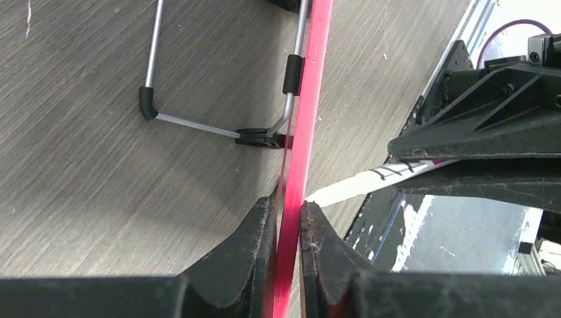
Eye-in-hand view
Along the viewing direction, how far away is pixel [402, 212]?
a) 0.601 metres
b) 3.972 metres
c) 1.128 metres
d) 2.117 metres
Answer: a) 0.601 metres
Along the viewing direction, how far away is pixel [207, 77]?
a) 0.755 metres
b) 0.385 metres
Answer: b) 0.385 metres
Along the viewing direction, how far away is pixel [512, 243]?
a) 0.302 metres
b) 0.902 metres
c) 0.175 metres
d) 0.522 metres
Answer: b) 0.902 metres
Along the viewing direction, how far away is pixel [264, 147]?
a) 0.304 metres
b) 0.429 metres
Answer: b) 0.429 metres
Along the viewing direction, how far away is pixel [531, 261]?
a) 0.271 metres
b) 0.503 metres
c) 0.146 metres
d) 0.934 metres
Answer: d) 0.934 metres
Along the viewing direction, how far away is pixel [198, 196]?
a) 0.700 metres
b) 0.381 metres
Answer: b) 0.381 metres
